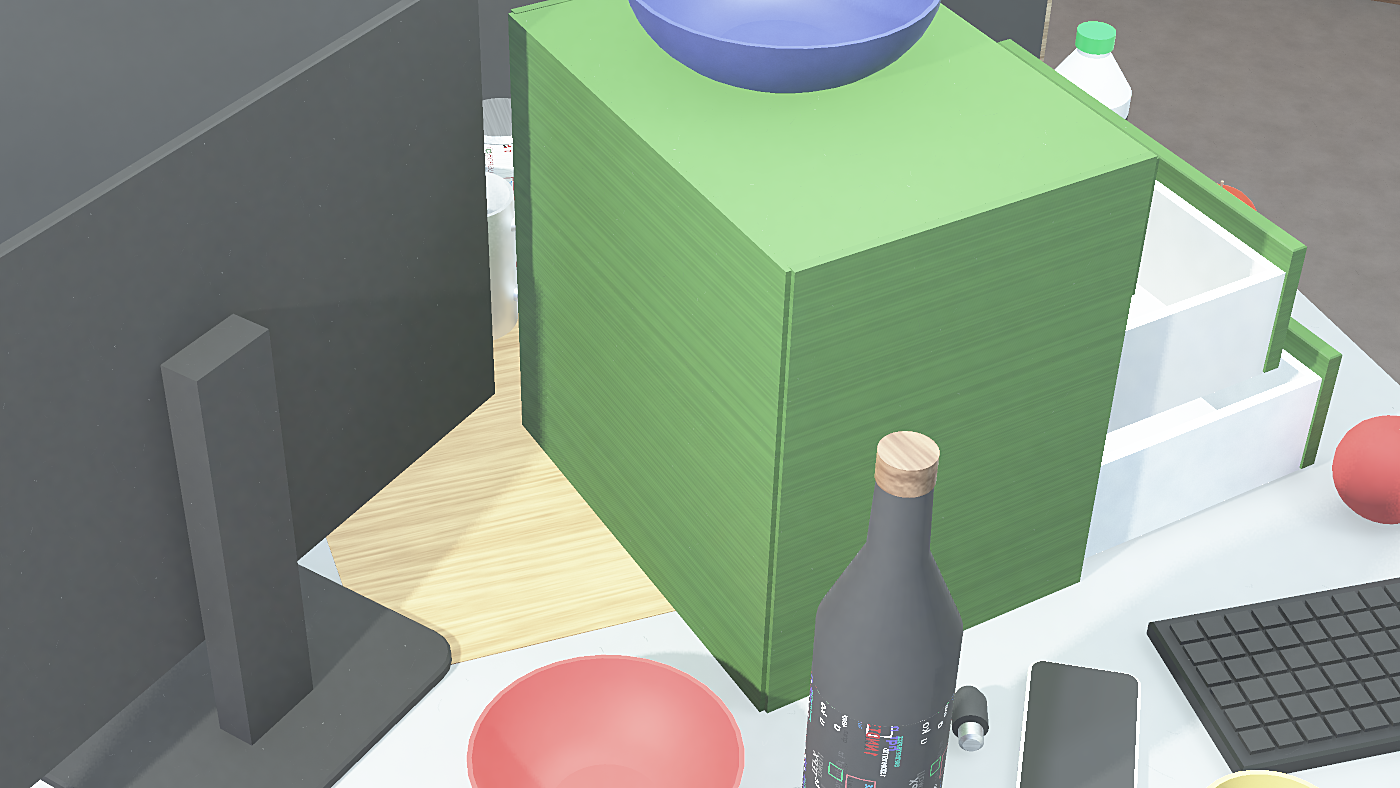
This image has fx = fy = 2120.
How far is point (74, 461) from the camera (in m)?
1.064
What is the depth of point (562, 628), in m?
1.346
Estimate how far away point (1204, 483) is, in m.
1.427
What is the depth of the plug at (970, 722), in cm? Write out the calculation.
Real span ≈ 4.0 cm
Edges: (970, 686), (970, 750)
Span in pixels = 750 - 686 = 64 px
Depth = focal length × real span / span in pixels = 2120 × 4.0 / 64 = 132.5 cm
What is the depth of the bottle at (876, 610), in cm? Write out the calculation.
Real span ≈ 7.2 cm
Edges: (818, 606), (960, 618)
Span in pixels = √((960 - 818)² + (618 - 606)²) = 143 px
Depth = focal length × real span / span in pixels = 2120 × 7.2 / 143 = 106.7 cm
